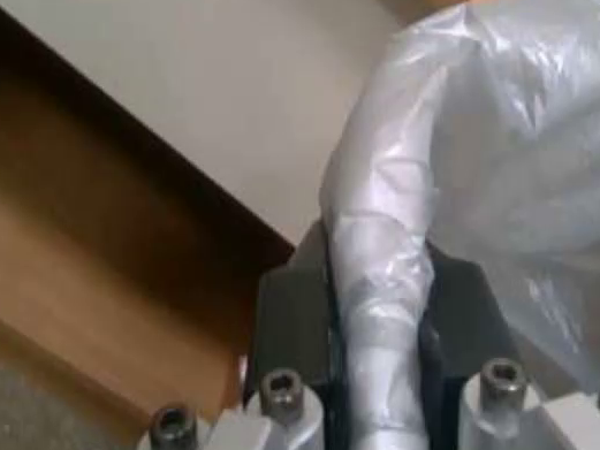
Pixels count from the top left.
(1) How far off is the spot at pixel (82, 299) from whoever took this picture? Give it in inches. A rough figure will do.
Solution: Approximately 19 in.
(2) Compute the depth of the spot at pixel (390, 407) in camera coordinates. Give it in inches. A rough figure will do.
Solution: I'd estimate 4 in.
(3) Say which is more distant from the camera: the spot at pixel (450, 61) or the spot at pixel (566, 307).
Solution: That's the spot at pixel (566, 307).
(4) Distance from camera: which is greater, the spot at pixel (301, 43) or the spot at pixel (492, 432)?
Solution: The spot at pixel (301, 43) is further away.
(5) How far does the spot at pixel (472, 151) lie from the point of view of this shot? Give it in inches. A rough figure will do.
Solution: About 6 in from the camera.
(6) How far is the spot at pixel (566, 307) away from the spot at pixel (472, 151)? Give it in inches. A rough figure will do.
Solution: roughly 2 in
